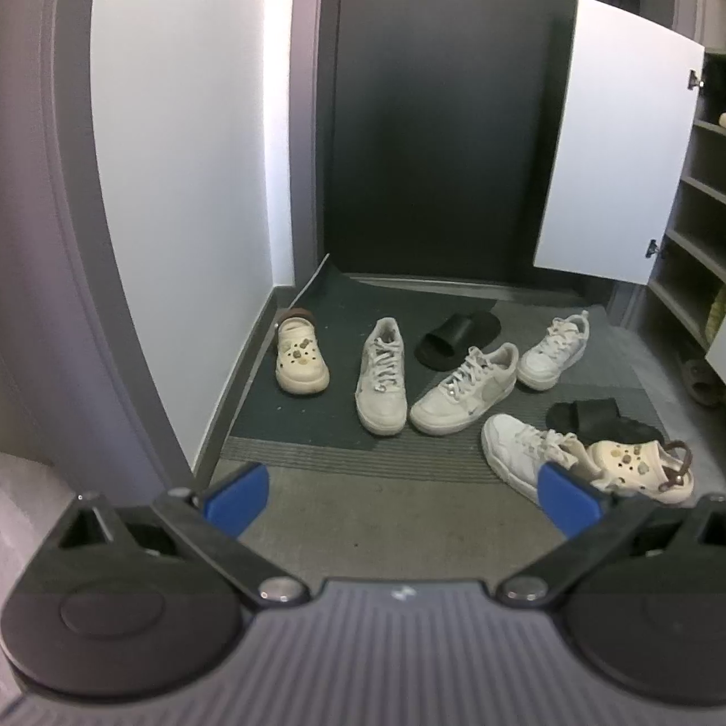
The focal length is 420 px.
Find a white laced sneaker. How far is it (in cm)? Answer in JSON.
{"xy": [516, 448], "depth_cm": 71.7}
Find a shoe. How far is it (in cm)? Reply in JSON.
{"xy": [380, 395], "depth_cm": 79.8}
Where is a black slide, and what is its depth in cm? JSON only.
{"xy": [442, 350], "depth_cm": 99.0}
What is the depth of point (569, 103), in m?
0.792
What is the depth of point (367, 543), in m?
0.615
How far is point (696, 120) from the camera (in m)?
0.750
